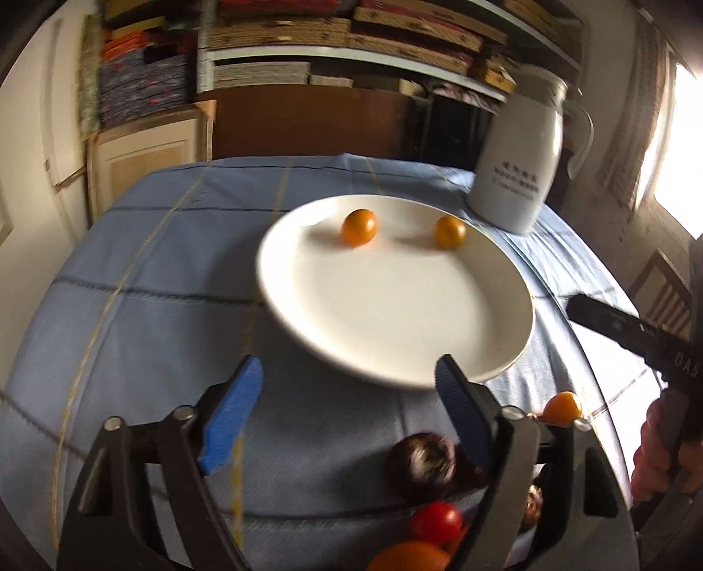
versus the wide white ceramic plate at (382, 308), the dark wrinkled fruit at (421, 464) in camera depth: closer
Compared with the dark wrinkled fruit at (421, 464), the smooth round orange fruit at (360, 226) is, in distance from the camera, farther.
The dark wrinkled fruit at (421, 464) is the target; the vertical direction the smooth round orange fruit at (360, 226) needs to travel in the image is down.
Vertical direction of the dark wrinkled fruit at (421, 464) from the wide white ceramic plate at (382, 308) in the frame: down
